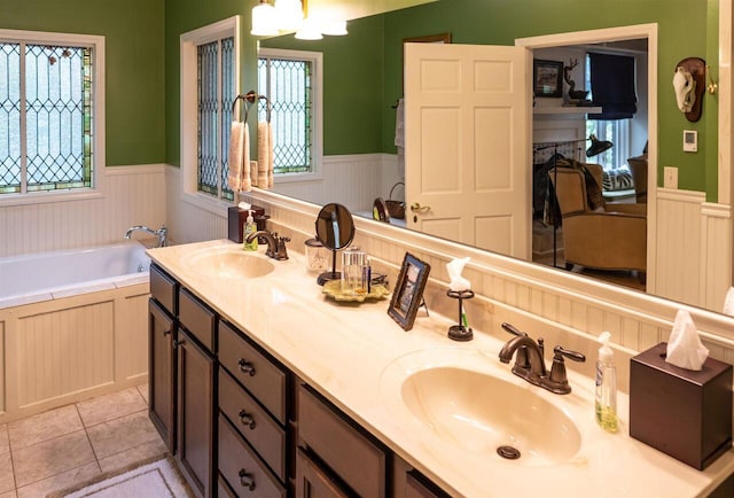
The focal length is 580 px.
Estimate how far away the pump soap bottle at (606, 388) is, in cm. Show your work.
Opposite edges: (603, 332), (606, 431)
True size ≈ 19.6 cm
Size in the image = √((606 − 603)² + (431 − 332)²) = 99 px
Depth = focal length × true size ÷ size in the image = 580 × 19.6 ÷ 99 = 114.8 cm
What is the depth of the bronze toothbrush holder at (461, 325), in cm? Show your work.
Opposite edges: (460, 290), (460, 341)
True size ≈ 14.1 cm
Size in the image = 341 − 290 = 51 px
Depth = focal length × true size ÷ size in the image = 580 × 14.1 ÷ 51 = 160.4 cm
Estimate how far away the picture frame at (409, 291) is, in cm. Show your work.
Opposite edges: (420, 258), (399, 326)
True size ≈ 20.9 cm
Size in the image = √((420 − 399)² + (326 − 258)²) = 71 px
Depth = focal length × true size ÷ size in the image = 580 × 20.9 ÷ 71 = 170.7 cm
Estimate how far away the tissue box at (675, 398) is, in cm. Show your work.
Opposite edges: (665, 342), (665, 454)
True size ≈ 20.1 cm
Size in the image = 454 − 342 = 112 px
Depth = focal length × true size ÷ size in the image = 580 × 20.1 ÷ 112 = 104.1 cm
